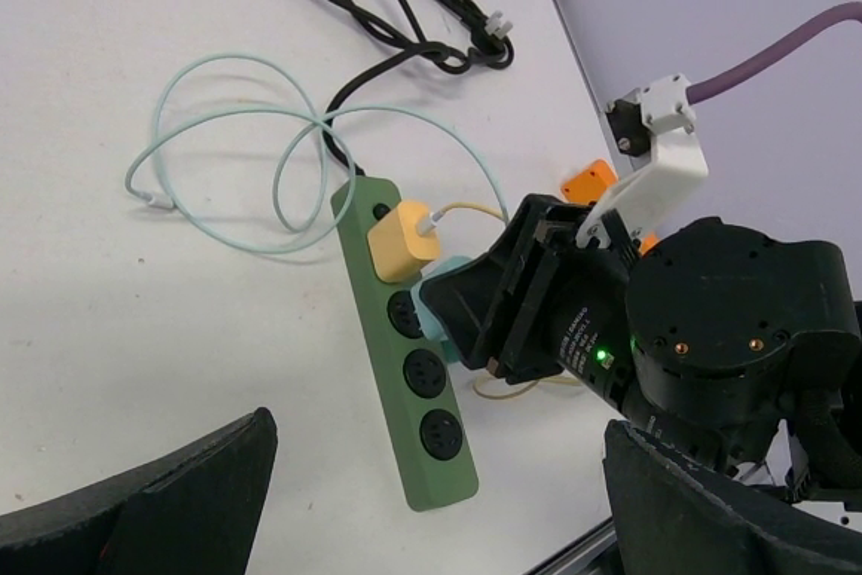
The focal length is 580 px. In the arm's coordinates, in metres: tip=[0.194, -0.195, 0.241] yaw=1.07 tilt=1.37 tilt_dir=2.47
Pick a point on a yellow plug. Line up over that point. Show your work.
Yellow plug: at (402, 251)
Where the gripper would land: (175, 526)
Offset right in the image ≈ 0.087 m
Offset up in the image ≈ 0.181 m
Image right, in the arm's axes = (cos(yaw), sin(yaw)) = (cos(1.07), sin(1.07)) = (0.480, 0.877)
Image up, in the arm's axes = (-sin(yaw), cos(yaw)) = (-0.877, 0.480)
Move = offset right × image right + offset up × image up = 0.087 × (0.480, 0.877) + 0.181 × (-0.877, 0.480) = (-0.117, 0.163) m
Goal = tip + move = (0.194, -0.195) + (-0.117, 0.163) = (0.077, -0.032) m
Length of the move = √((-0.117)² + 0.163²) = 0.201 m
Lined up already (within 0.02 m)? 0.201 ≥ 0.02, so no
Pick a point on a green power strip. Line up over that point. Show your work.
Green power strip: at (422, 415)
Where the gripper would land: (175, 526)
Offset right in the image ≈ 0.138 m
Offset up in the image ≈ 0.088 m
Image right, in the arm's axes = (cos(yaw), sin(yaw)) = (cos(1.07), sin(1.07)) = (0.480, 0.877)
Image up, in the arm's axes = (-sin(yaw), cos(yaw)) = (-0.877, 0.480)
Move = offset right × image right + offset up × image up = 0.138 × (0.480, 0.877) + 0.088 × (-0.877, 0.480) = (-0.011, 0.163) m
Goal = tip + move = (0.194, -0.195) + (-0.011, 0.163) = (0.183, -0.032) m
Length of the move = √((-0.011)² + 0.163²) = 0.163 m
Lined up already (within 0.02 m)? 0.163 ≥ 0.02, so no
